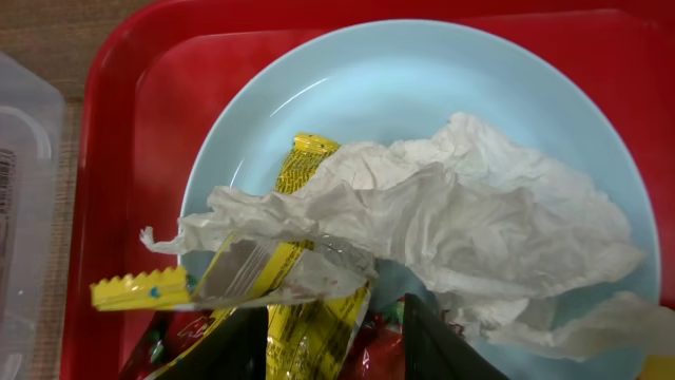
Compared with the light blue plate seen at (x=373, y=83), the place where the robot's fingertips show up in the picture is lower.
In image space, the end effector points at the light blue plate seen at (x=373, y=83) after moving up.
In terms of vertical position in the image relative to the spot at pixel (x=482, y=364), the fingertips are further up.
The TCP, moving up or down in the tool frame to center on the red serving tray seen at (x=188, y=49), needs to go 6.1 cm up.
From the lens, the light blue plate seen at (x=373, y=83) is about 16.1 cm away.
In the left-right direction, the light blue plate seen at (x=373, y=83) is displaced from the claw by 1.7 cm to the right.
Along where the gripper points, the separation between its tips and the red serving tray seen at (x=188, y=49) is 11.7 cm.
